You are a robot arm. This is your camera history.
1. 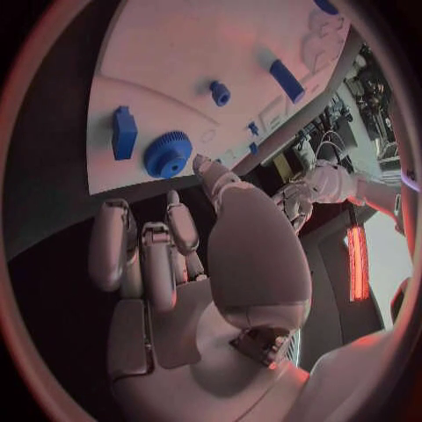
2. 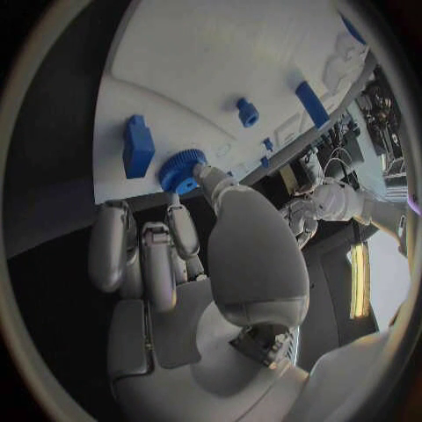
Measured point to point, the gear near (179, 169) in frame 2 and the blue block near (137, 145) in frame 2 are 7 cm apart.
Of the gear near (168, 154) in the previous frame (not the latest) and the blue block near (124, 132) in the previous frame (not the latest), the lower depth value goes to the blue block.
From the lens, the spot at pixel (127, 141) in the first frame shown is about 6 cm away.
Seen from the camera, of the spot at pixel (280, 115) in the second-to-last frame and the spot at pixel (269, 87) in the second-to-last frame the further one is the spot at pixel (280, 115) in the second-to-last frame.
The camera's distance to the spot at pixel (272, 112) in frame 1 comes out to 18 cm.
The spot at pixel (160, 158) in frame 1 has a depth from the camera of 12 cm.
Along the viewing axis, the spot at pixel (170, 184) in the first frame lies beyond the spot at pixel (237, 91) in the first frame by 14 cm.
